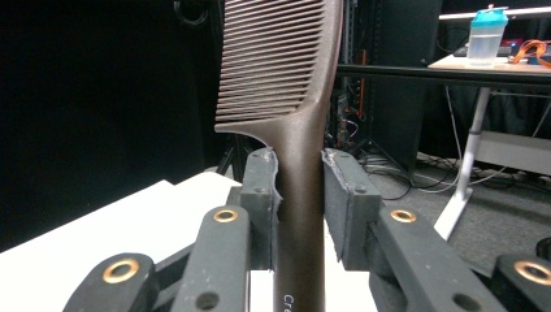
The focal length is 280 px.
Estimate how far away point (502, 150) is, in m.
1.218
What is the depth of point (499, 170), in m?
1.461
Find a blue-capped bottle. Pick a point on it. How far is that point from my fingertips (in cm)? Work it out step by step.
Where the fingertips would meet: pixel (297, 172), depth ~ 11.2 cm
Blue-capped bottle: pixel (485, 34), depth ~ 82.4 cm
Ahead = object depth - fingertip depth = 82.4 - 11.2 = 71.2 cm
Right of the fingertips ~ 61.0 cm
Down from the fingertips ~ -36.2 cm
Straight-line distance = sqrt(ahead**2 + right**2 + down**2) = sqrt(71.2**2 + 61.0**2 + (-36.2)**2) = 100.5 cm
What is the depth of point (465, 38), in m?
1.300
